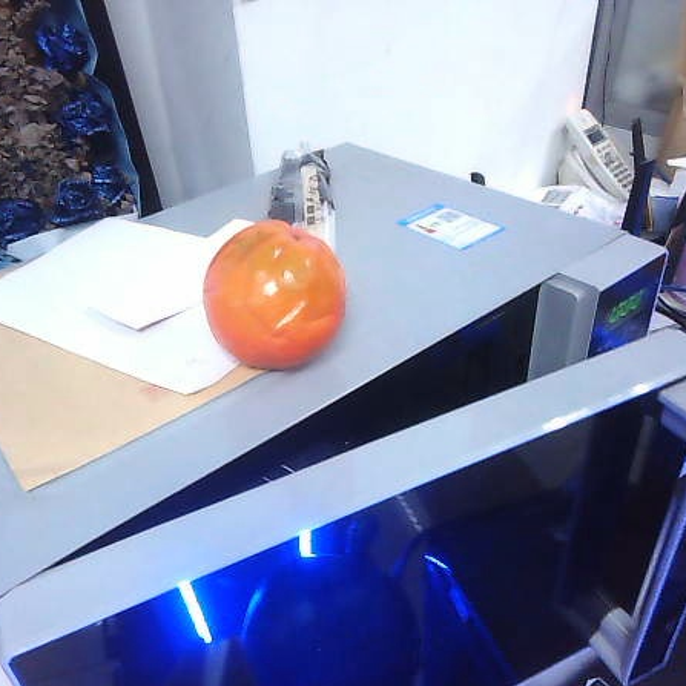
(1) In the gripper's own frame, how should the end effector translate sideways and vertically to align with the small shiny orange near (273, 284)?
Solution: 0.1 cm right, then 5.0 cm down.
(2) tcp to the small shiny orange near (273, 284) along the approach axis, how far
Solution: 25.6 cm.
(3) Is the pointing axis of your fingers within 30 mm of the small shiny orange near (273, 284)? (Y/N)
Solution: N.
